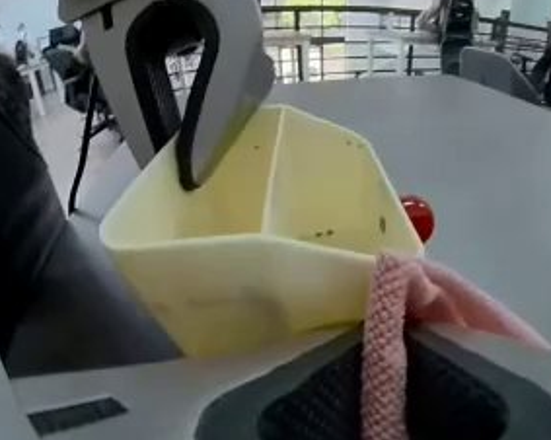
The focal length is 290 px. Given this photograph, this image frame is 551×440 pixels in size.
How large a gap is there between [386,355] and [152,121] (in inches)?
5.61

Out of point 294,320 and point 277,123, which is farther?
point 277,123

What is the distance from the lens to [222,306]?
0.332 ft

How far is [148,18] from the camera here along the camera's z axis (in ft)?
0.436

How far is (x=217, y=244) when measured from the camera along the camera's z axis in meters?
0.087

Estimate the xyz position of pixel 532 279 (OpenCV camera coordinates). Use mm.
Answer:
(175, 51, 154)

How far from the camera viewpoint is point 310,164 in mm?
176

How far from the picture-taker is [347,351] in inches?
3.42

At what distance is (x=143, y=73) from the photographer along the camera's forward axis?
0.141 meters

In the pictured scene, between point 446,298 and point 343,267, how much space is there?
0.143ft

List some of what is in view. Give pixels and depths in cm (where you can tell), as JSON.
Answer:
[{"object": "pink cloth", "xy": [382, 378], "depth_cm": 8.3}, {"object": "small red ball", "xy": [415, 217]}]

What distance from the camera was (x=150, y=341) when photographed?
0.687 feet

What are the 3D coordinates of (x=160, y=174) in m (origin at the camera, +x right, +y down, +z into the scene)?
(-0.051, -0.019, 0.135)

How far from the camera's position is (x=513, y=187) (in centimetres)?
23.7

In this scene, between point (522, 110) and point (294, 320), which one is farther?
point (522, 110)

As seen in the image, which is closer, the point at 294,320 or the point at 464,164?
the point at 294,320

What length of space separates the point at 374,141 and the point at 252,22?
11.42 inches

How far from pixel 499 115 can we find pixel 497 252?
0.399m
